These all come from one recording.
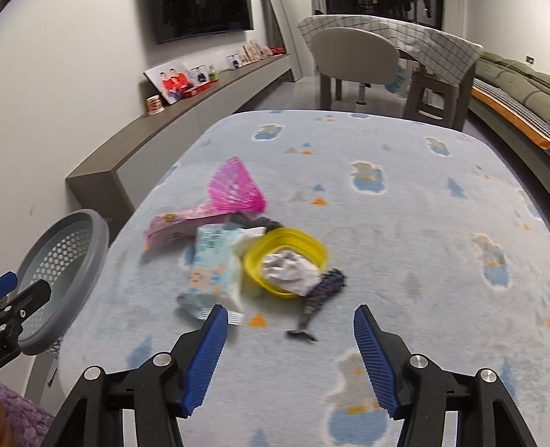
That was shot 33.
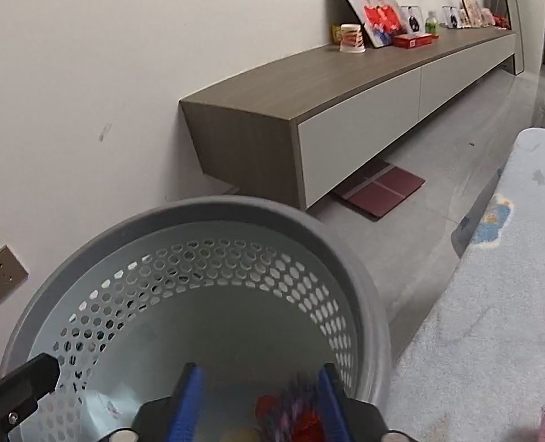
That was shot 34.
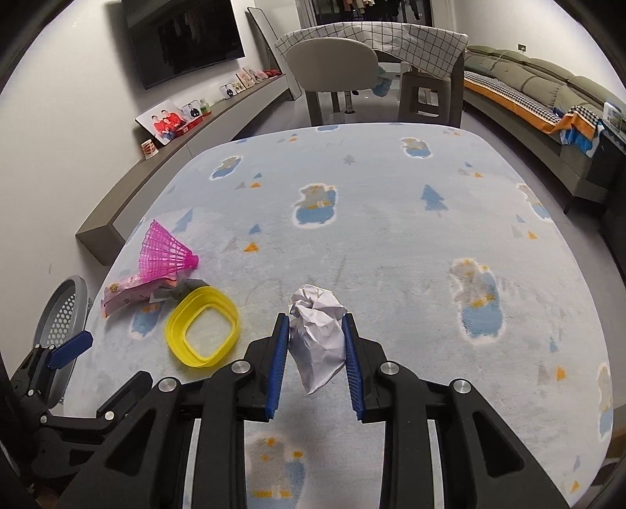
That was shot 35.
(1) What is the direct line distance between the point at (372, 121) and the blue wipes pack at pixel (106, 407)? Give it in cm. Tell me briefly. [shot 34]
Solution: About 73.1 cm.
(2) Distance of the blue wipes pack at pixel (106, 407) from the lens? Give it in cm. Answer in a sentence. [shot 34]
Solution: It's roughly 26.5 cm from the lens.
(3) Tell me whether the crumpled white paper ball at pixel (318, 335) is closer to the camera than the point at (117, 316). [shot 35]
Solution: Yes
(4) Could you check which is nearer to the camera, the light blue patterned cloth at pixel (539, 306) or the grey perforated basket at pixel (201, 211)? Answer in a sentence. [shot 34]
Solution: It looks like the light blue patterned cloth is nearer.
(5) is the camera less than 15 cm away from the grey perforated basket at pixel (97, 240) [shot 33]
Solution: No
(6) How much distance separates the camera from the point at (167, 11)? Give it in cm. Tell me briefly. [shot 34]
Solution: 61.6 cm, roughly.
